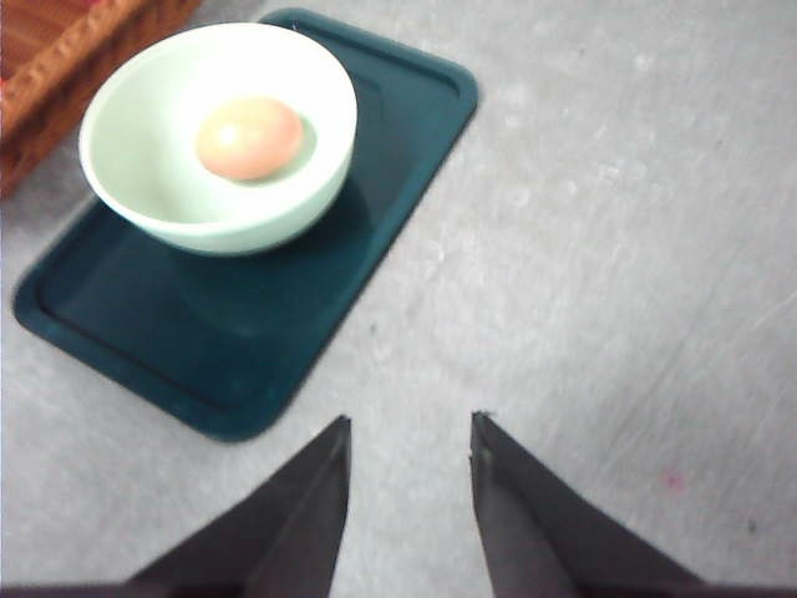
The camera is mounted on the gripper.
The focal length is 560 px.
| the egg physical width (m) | 0.058 |
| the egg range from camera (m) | 0.298 |
